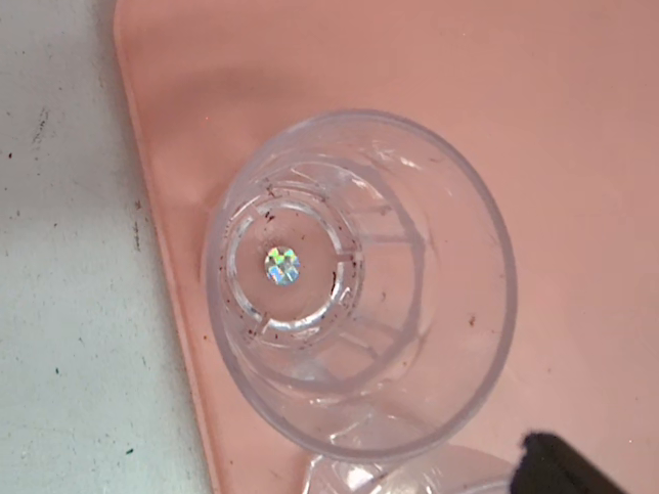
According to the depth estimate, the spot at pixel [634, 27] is 32.3 centimeters from the camera.
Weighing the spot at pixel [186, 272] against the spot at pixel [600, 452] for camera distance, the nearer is the spot at pixel [186, 272].
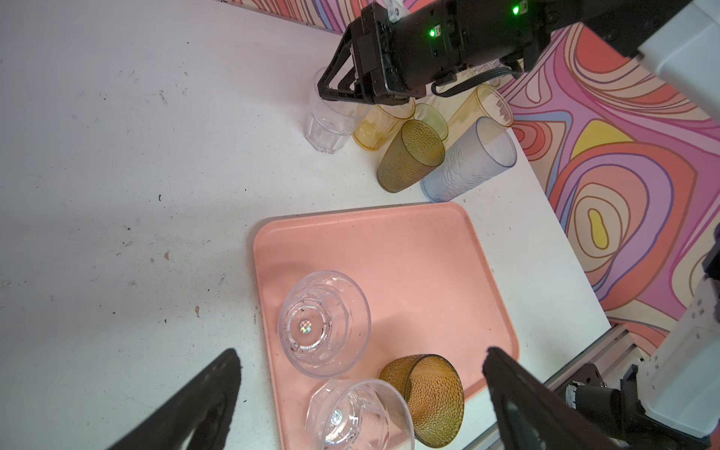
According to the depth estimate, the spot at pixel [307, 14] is 51.9 centimeters from the camera.
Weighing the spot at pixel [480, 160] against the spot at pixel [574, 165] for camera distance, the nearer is the spot at pixel [480, 160].
